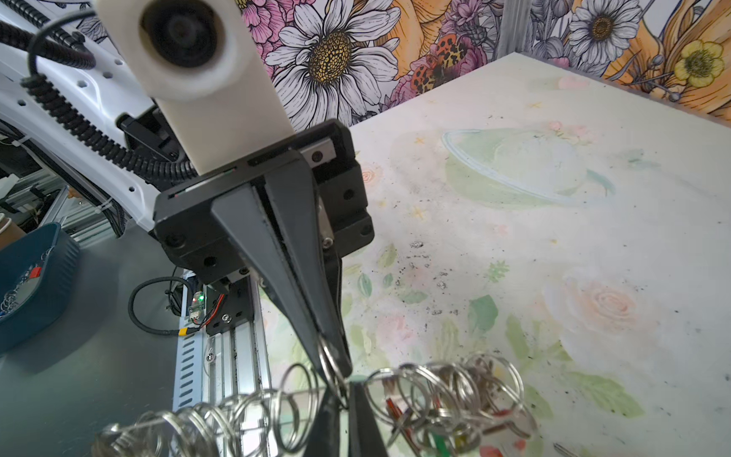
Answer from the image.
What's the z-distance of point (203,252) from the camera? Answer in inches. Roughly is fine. Maybe 5 inches.
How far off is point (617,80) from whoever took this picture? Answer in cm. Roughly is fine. Around 59 centimetres.
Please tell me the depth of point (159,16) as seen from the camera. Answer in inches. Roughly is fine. Looks like 3 inches.
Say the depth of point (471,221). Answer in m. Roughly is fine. Around 0.43 metres.
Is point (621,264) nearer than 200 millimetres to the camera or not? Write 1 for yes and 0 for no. 0
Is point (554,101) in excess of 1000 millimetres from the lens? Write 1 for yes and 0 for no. 0
